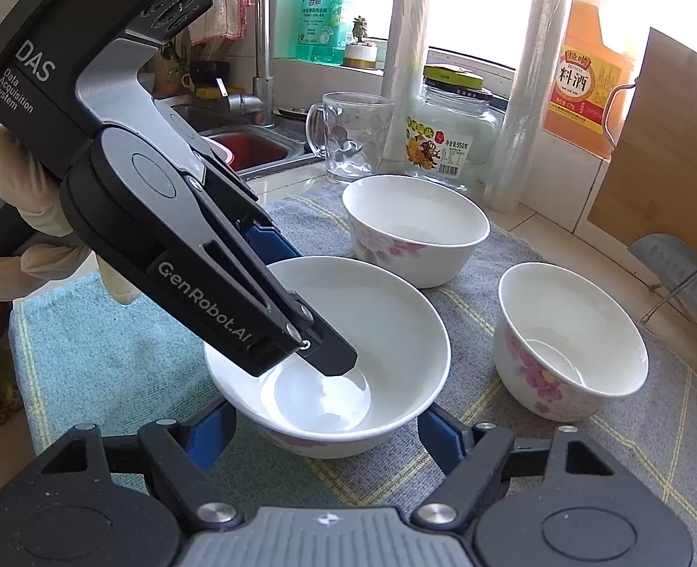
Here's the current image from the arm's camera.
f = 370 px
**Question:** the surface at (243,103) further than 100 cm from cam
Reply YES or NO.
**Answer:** NO

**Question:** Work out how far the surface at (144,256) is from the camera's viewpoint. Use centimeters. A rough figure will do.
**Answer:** 8 cm

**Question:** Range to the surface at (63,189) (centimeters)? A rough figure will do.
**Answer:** 7 cm

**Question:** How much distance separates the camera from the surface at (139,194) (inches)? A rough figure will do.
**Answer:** 3 in

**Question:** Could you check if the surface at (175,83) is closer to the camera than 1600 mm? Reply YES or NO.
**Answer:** YES

